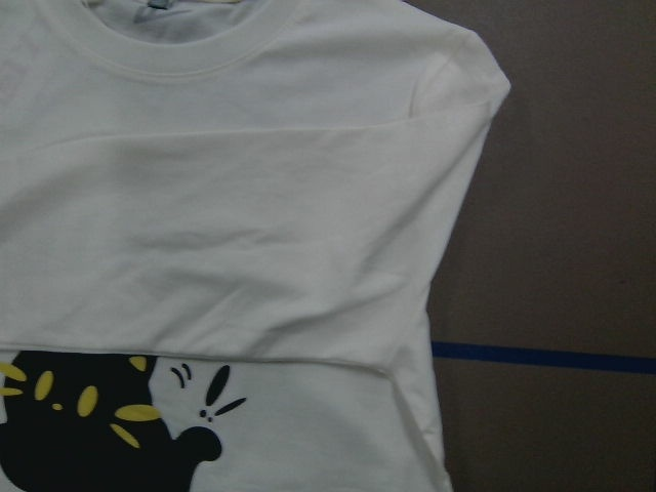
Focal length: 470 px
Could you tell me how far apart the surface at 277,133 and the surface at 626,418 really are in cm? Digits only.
28.6
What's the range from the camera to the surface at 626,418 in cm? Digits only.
29.5
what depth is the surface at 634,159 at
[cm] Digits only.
30.7
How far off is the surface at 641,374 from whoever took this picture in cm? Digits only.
29.7
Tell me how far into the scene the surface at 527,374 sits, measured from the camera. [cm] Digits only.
29.8
